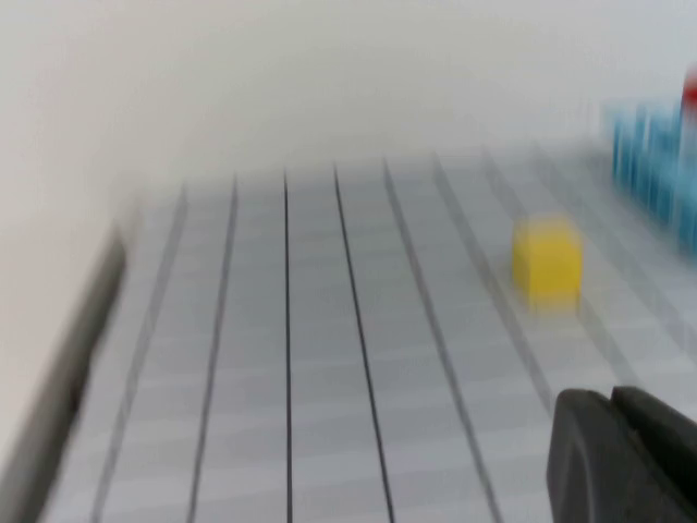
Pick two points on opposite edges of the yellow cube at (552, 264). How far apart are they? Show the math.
Physical size ≈ 4.7 cm
Endpoints: (512, 264), (583, 264)
Size in the image = 583 − 512 = 71 px
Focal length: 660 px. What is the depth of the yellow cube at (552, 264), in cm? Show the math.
Depth = focal length × physical size / size in the image = 660 × 4.7 / 71 = 43.7 cm
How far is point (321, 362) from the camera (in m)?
0.421
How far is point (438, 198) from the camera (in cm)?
60.7
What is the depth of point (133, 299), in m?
0.504
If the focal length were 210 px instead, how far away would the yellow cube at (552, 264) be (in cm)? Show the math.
Depth = focal length × physical size / size in the image = 210 × 4.7 / 71 = 13.9 cm
